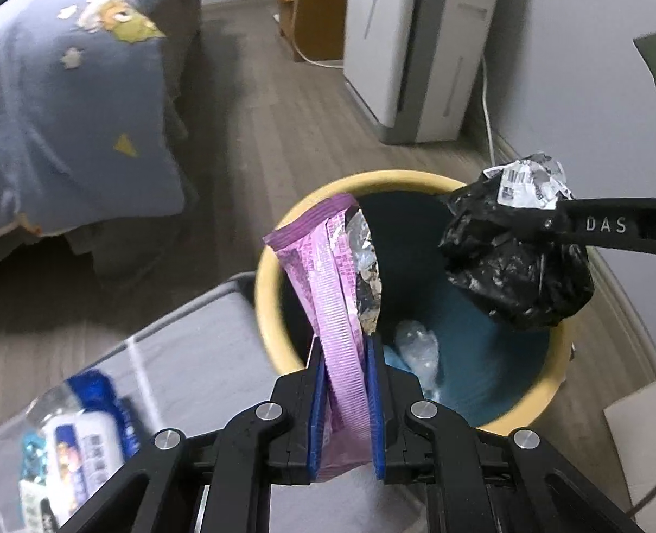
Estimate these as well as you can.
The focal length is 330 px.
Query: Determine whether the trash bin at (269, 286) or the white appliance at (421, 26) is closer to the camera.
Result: trash bin
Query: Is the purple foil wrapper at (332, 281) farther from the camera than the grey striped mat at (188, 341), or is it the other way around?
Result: grey striped mat
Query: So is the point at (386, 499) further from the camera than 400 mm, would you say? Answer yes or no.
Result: no
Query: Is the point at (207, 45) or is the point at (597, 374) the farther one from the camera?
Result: point at (207, 45)
